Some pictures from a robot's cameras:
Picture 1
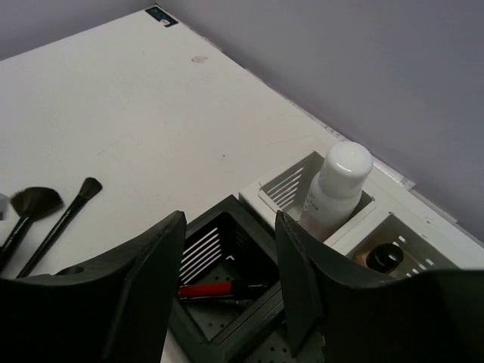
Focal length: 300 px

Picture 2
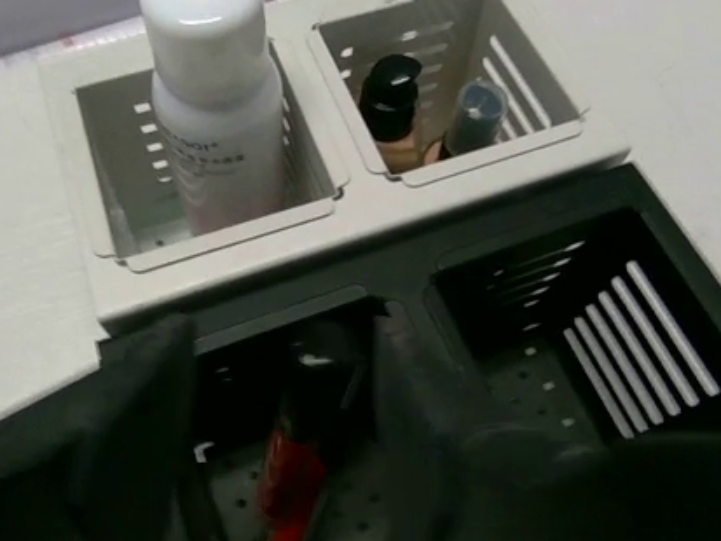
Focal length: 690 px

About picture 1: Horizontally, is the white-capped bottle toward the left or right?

right

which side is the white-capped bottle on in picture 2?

left

